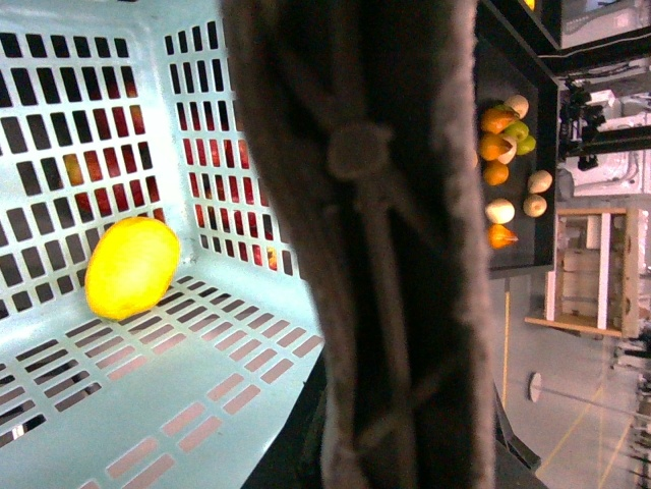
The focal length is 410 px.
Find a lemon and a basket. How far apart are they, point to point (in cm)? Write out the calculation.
Lemon: pixel (133, 267), depth ≈ 28.7 cm
Basket: pixel (204, 409), depth ≈ 22.8 cm
Gap across the image ≈ 10.3 cm
Depth gap = 28.7 - 22.8 = 5.9 cm
Distance = √(gap across the image² + depth gap²) = √(10.3² + 5.9²) = 11.9 cm
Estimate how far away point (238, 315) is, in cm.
30.7
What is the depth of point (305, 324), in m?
0.294
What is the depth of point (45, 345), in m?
0.277
